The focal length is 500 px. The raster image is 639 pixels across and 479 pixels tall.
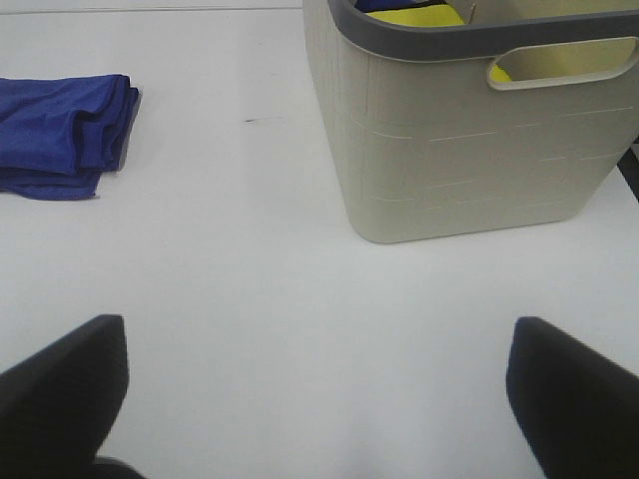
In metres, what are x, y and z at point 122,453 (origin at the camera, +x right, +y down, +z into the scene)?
(-0.129, 0.151, 0.330)

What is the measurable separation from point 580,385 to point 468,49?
0.754ft

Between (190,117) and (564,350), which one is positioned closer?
(564,350)

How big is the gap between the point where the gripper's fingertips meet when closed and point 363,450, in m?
0.247

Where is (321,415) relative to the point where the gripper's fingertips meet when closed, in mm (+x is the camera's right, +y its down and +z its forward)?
(1, 103, 227)

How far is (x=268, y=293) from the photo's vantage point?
40.7 centimetres

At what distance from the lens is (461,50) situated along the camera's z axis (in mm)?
279

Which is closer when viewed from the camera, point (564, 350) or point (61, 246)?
point (564, 350)

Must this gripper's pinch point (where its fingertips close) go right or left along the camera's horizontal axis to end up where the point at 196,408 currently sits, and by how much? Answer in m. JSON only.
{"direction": "left", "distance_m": 0.086}

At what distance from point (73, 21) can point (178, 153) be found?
30.3cm

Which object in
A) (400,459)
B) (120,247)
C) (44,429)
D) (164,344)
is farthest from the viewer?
(120,247)

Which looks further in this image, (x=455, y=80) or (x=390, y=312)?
(x=390, y=312)

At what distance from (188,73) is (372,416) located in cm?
43.9

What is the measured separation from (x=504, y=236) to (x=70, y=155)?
15.87 inches

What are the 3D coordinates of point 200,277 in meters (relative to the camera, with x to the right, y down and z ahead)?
(-0.099, 0.046, 0.416)

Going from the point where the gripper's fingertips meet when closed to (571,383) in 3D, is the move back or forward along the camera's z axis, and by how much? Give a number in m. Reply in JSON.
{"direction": "back", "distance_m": 0.028}

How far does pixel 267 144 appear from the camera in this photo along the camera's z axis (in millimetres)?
517

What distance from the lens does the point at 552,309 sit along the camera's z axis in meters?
0.400

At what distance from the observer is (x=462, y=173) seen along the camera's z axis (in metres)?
0.372

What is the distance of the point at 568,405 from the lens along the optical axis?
9.3 cm

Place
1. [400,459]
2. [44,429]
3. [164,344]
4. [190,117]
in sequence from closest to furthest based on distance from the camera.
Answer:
[44,429] → [400,459] → [164,344] → [190,117]

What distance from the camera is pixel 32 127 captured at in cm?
50.2

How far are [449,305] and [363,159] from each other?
140mm

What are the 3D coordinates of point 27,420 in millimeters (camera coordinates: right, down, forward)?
(-44, 30, 77)

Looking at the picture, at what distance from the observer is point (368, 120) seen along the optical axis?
330mm

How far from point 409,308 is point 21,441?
347 millimetres

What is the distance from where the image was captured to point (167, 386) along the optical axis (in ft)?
1.180
